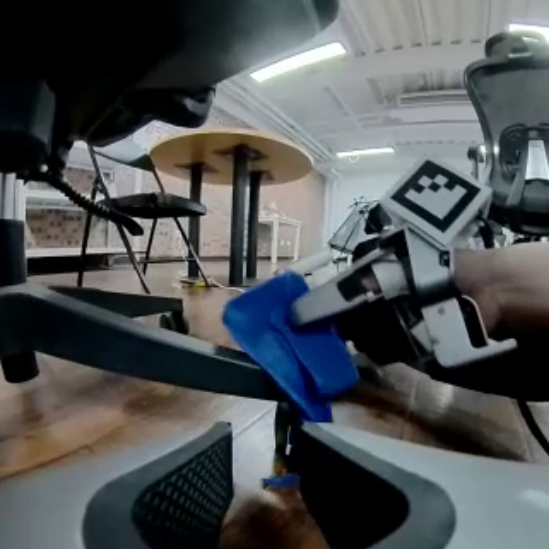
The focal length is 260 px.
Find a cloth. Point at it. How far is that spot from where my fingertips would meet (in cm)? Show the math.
Where the fingertips would meet: at (281, 414), depth ≈ 11.0 cm
Cloth: at (289, 342), depth ≈ 22.4 cm
Forward = object depth - fingertip depth = 22.4 - 11.0 = 11.4 cm
Right of the fingertips ≈ 1.5 cm
Down from the fingertips ≈ -1.2 cm
Straight-line distance = √(forward² + right² + down²) = √(11.4² + 1.5² + (-1.2)²) = 11.6 cm
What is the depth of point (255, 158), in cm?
135.7
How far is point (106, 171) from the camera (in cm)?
229.5
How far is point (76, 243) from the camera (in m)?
2.22
